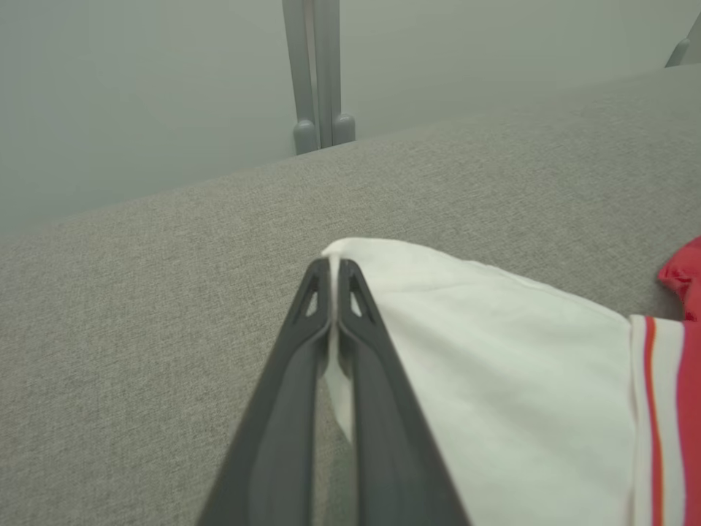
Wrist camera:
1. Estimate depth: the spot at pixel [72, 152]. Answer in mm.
Approximately 477 mm.
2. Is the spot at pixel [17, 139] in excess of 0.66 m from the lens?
Nope.
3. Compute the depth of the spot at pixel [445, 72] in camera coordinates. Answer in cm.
Approximately 64.3 cm.
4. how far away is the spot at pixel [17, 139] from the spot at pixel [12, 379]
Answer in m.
Approximately 0.448 m.
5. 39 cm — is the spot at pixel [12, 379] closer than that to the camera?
Yep.
